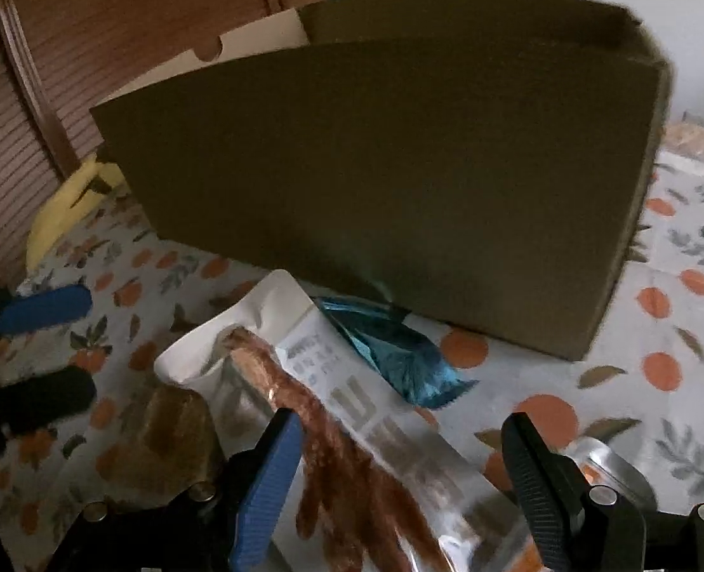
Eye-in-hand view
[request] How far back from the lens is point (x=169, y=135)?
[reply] Approx. 0.174 m.
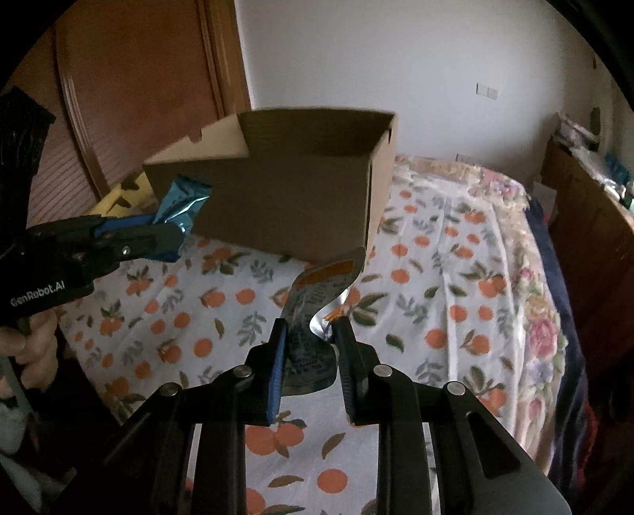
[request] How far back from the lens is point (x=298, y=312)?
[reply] Approx. 0.123 m.
